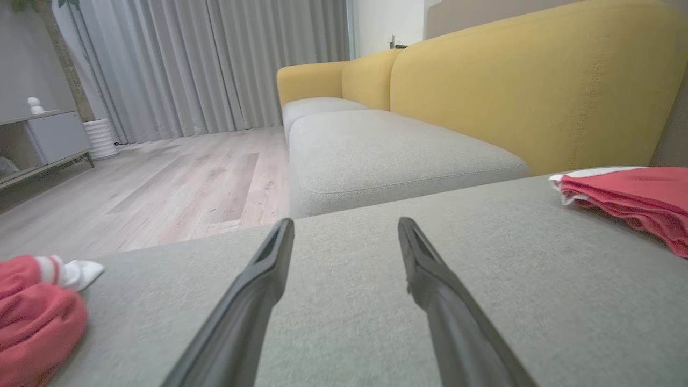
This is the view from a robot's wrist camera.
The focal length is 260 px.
The yellow sofa at (537, 80) appears at a camera distance of 24.6 in.
The nearer to the camera, of the surface at (184, 29) and the surface at (464, 223), is the surface at (464, 223).
Seen from the camera, the surface at (607, 106) lies at a depth of 21.0 in.
As the crow flies, the yellow sofa at (537, 80) to the surface at (625, 152) is 10.4 in.
Of the two, the surface at (466, 113) and the surface at (612, 100), the farther is the surface at (466, 113).
From the lens, the surface at (625, 152) is about 23.1 in away.
The estimated depth of the surface at (336, 40) from the camera is 127.2 in.
Straight-line distance, the surface at (184, 29) to the surface at (464, 223): 147.4 in.
